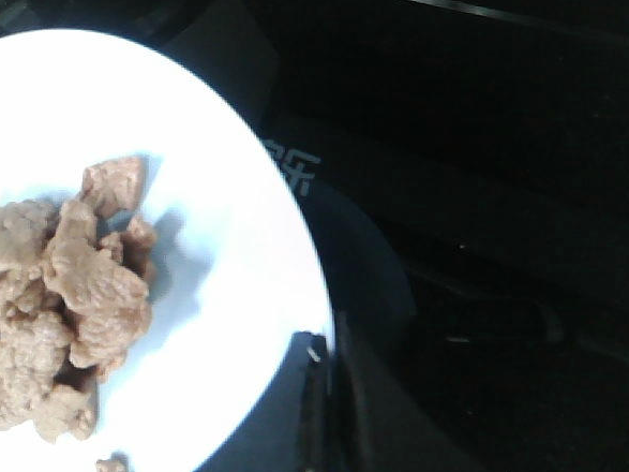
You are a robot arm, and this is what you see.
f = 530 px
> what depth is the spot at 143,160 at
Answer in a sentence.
I'd say 14.1 cm.
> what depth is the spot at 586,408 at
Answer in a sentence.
I'd say 15.0 cm.
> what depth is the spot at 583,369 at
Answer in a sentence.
I'd say 15.1 cm.
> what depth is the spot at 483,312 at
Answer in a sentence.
I'd say 16.2 cm.
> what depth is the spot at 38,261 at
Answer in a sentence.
I'd say 14.1 cm.
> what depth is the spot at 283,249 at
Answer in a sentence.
I'd say 12.3 cm.
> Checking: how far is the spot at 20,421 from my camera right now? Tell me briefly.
Roughly 14.5 cm.
